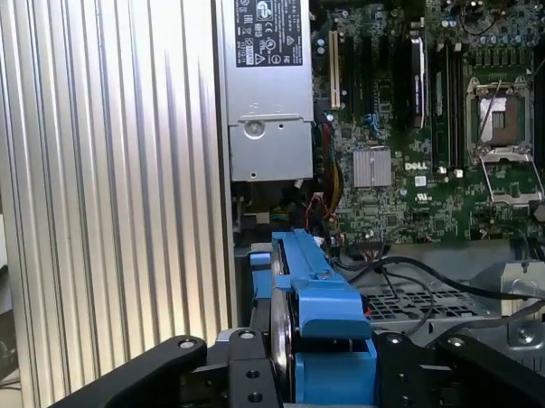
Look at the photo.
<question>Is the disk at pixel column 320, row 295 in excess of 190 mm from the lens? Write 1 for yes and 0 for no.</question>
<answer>0</answer>
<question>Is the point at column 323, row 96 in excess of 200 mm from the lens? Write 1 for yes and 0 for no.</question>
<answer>1</answer>
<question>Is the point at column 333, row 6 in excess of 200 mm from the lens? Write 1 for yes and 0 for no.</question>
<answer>1</answer>
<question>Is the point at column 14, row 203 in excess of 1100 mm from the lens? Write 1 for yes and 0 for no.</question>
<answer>0</answer>
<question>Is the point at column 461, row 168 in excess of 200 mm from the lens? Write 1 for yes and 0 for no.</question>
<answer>1</answer>
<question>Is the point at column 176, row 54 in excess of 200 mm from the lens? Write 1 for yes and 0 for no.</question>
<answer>1</answer>
